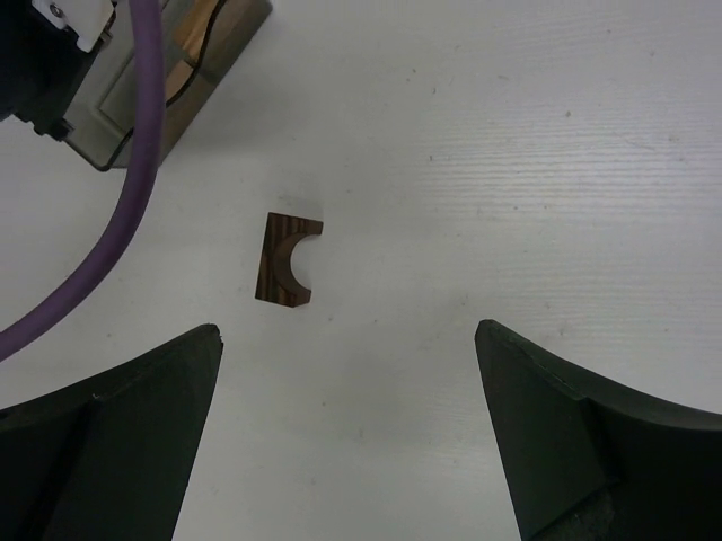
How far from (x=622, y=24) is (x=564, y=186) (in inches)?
3.92

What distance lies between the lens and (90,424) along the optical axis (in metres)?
0.078

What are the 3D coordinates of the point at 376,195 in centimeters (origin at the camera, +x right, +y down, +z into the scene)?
(0.9, -5.3, 30.5)

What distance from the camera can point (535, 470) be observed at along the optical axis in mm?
100

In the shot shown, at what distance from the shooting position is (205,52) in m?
0.304

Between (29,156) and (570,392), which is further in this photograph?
(29,156)

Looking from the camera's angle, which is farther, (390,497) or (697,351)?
(390,497)

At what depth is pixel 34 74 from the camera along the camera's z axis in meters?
0.198

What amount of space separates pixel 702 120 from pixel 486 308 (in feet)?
0.541

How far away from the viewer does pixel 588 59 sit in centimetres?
26.8

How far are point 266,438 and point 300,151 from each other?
0.707ft

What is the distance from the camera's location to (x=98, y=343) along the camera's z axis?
37.1 centimetres

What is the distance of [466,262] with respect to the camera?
11.55 inches

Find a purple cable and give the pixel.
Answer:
(142, 68)

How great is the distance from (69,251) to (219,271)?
0.144 metres

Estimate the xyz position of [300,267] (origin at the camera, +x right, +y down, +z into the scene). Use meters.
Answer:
(-0.045, -0.004, 0.322)

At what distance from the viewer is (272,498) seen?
340 millimetres

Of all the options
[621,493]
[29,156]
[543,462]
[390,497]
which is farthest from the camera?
[29,156]
